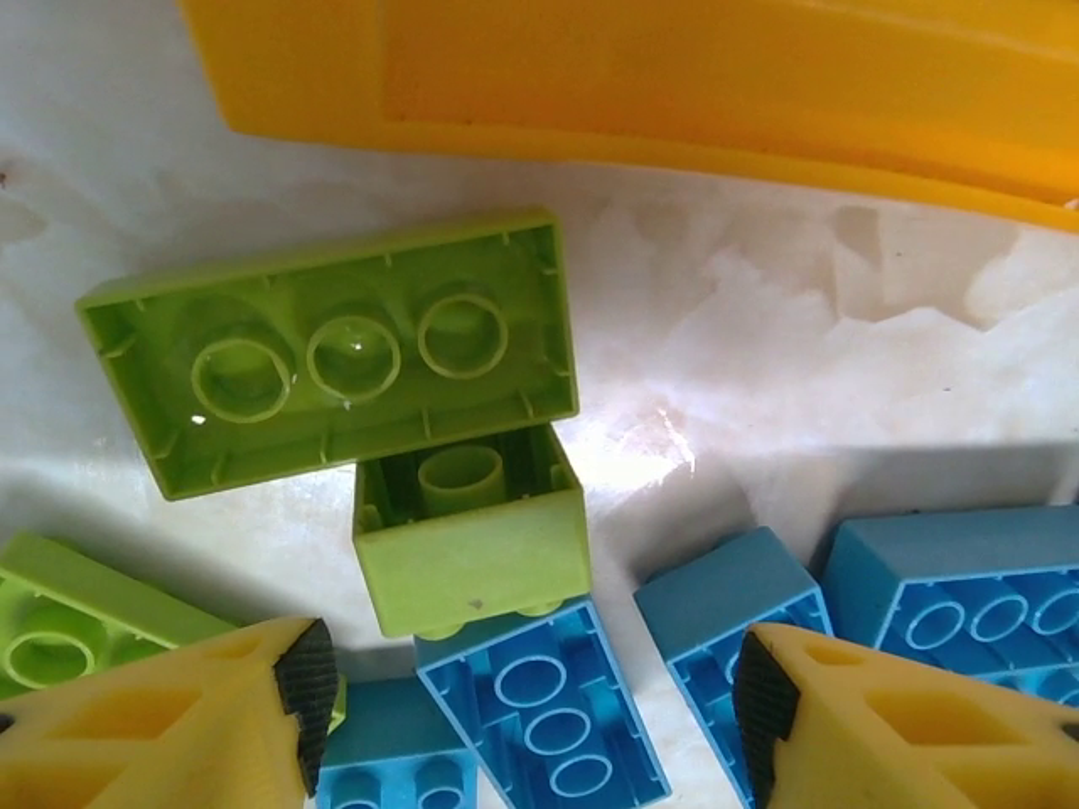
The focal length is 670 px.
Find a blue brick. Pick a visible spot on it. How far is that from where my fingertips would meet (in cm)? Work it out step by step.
Where the fingertips would meet: at (534, 652), depth ≈ 9.4 cm
Blue brick: at (530, 690), depth ≈ 12.1 cm
Forward = object depth - fingertip depth = 12.1 - 9.4 = 2.7 cm
Right of the fingertips ≈ 0.0 cm
Down from the fingertips ≈ 1.7 cm
Straight-line distance = √(forward² + right² + down²) = √(2.7² + 0.0² + 1.7²) = 3.2 cm
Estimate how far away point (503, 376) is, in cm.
10.3
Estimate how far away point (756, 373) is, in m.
0.125
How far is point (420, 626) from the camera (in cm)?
9.9
